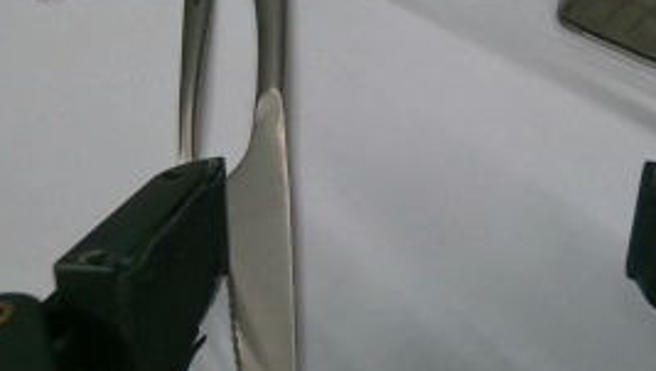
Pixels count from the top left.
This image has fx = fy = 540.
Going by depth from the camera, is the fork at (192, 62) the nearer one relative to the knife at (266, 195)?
No.
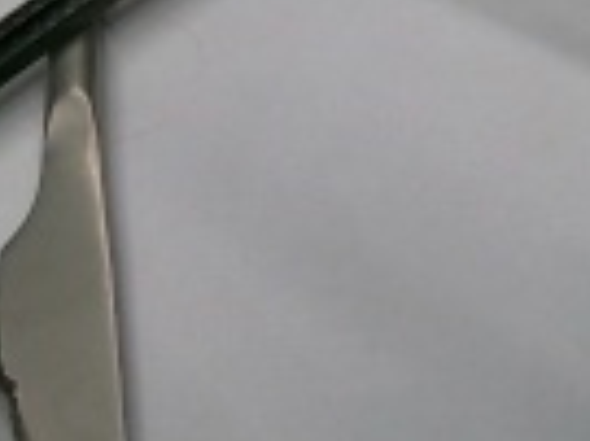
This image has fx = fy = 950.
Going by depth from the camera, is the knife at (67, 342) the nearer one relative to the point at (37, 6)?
Yes.
